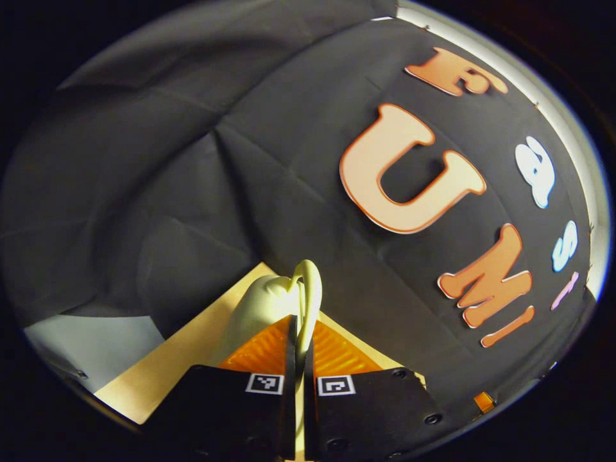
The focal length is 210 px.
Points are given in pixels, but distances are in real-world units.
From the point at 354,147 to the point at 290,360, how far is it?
0.534 m

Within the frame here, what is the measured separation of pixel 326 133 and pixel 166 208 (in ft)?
1.909

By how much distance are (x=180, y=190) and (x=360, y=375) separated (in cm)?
71.4

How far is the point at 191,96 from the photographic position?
36.9 centimetres

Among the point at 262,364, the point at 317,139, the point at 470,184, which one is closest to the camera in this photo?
the point at 262,364

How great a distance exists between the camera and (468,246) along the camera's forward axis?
445 mm

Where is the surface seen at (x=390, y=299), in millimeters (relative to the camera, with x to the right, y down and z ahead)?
(253, 237, 558)

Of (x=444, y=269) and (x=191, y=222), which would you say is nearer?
(x=444, y=269)

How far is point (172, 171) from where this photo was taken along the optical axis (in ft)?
1.725

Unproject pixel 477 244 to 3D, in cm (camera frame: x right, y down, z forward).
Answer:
(47.7, 3.8, 43.2)

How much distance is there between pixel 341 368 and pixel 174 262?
791mm

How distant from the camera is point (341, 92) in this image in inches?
17.63

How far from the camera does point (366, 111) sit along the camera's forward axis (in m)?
0.452

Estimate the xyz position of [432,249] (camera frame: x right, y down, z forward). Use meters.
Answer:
(0.347, 0.058, 0.493)

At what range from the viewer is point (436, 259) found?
0.491 m

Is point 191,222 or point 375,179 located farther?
point 191,222

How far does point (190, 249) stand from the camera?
668 mm

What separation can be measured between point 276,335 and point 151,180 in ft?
2.139

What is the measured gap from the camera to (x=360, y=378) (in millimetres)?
59

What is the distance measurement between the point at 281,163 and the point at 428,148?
16.10 inches

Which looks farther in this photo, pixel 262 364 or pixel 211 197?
pixel 211 197

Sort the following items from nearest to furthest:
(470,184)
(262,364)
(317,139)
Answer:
(262,364)
(470,184)
(317,139)

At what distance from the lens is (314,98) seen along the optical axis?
1.553 feet
